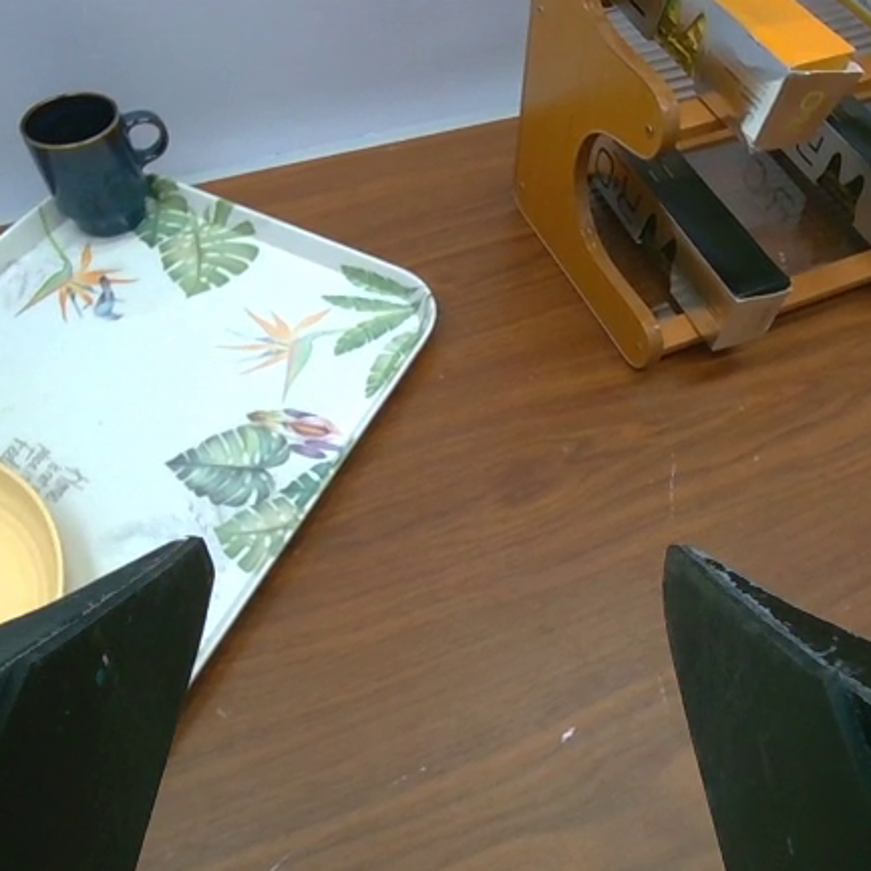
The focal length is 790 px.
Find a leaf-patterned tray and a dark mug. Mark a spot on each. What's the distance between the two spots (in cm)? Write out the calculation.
Leaf-patterned tray: pixel (180, 375), depth ≈ 49.5 cm
Dark mug: pixel (87, 157), depth ≈ 50.8 cm
Offset in the image plane ≈ 15.8 cm
Depth offset = 50.8 - 49.5 = 1.3 cm
Distance = √(offset in the image plane² + depth offset²) = √(15.8² + 1.3²) = 15.9 cm
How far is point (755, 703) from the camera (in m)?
0.101
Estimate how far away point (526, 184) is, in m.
0.572
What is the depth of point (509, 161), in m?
0.632
